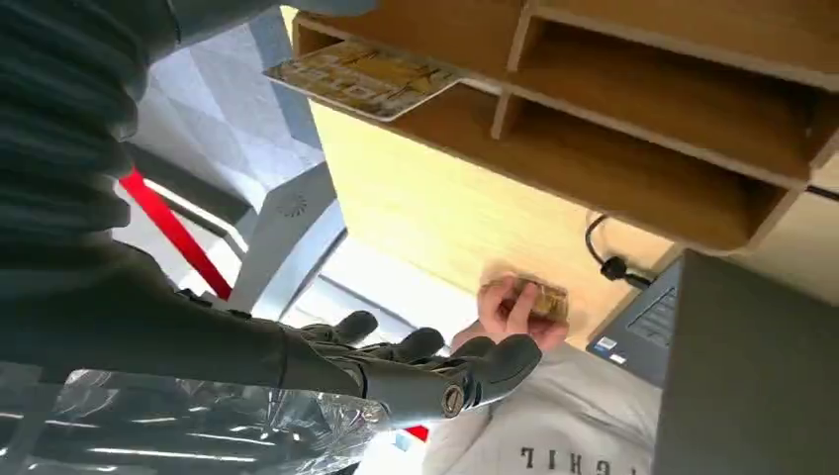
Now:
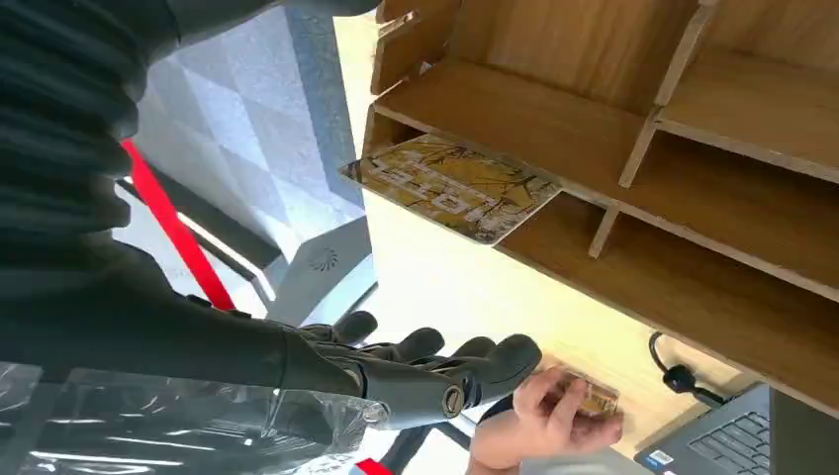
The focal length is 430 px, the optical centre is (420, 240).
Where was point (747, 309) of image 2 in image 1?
[619, 169]
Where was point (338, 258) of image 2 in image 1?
[307, 203]
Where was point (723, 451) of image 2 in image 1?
[654, 328]
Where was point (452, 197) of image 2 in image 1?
[361, 87]
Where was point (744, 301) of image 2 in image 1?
[618, 163]
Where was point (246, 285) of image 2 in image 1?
[220, 242]
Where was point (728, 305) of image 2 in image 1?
[605, 167]
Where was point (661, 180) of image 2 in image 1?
[543, 63]
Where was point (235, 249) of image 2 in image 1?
[205, 208]
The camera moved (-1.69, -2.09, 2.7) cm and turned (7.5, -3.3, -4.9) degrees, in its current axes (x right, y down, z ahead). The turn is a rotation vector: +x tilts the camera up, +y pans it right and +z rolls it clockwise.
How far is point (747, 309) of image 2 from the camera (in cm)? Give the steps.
Same point in image 1: (619, 169)
Lens distortion: small
Corrected for the turn = (619, 169) rotated by (-7.5, 3.3, 4.9) degrees = (651, 243)
Shift in x = 651 − 747 = -96 px
Pixels from centre = 651 − 420 = 231 px
Depth = (focal length × move right − pixels from centre × move ahead) / shift = (430 × (-1.69) − 231 × 2.7) / (-96) = (-726.7 − 623.7) / (-96) = -1350.4 / (-96) = 14.1 cm
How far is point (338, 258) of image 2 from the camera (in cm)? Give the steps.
Same point in image 1: (307, 203)
Lens distortion: small
Corrected for the turn = (307, 203) rotated by (-7.5, 3.3, 4.9) degrees = (335, 251)
Shift in y = 251 − 258 = -7 px, too small to triangulate
Estimated depth ≈ 135.2 cm
